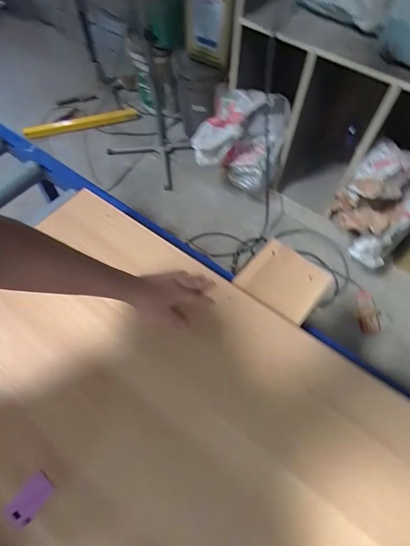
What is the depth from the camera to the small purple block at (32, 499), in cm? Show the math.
Edge pixels: (47, 475), (11, 523)
Actual size across the view ≈ 8.2 cm
Size in the image = √((47 - 11)² + (523 - 475)²) = 60 px
Focal length ≈ 330 px
Depth = focal length · actual size / size in the image = 330 · 8.2 / 60 = 45.1 cm
